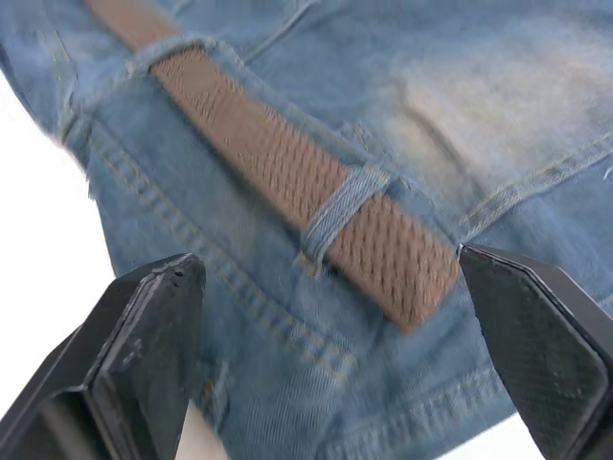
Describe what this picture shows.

A brown textured belt runs through the loops of a piece of faded blue denim clothing on a white surface, with dark gripper fingers at the lower corners.

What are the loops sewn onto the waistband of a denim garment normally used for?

They hold a belt in place around the waist.

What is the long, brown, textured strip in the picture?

A belt

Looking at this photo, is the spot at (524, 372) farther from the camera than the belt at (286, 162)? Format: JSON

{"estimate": false}

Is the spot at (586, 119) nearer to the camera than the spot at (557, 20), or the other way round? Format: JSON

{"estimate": "spot at (586, 119)"}

